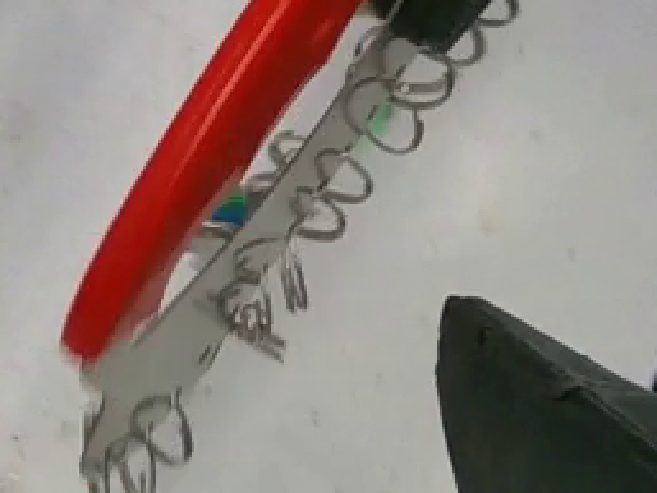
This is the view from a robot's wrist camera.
which is deeper the spot at pixel column 492, row 466 or the spot at pixel column 392, row 67
a. the spot at pixel column 392, row 67 b. the spot at pixel column 492, row 466
Answer:
a
Tell me which of the spot at pixel column 269, row 333 and the spot at pixel column 589, row 177 sits nearer to the lens.
a. the spot at pixel column 589, row 177 b. the spot at pixel column 269, row 333
Answer:
b
Which is further into the scene, the spot at pixel column 379, row 371 or the spot at pixel column 400, row 62?
a. the spot at pixel column 379, row 371 b. the spot at pixel column 400, row 62
Answer:
a
how far apart the spot at pixel column 392, row 67 and the spot at pixel column 400, row 62
Answer:
0.3 cm
Camera-to-spot at pixel column 417, row 328 range?
a. 49.3 cm b. 96.1 cm
Answer:
a
How far do you reckon the spot at pixel column 589, row 177 is from the spot at pixel column 379, row 371?
a. 8.6 cm b. 14.5 cm
Answer:
b
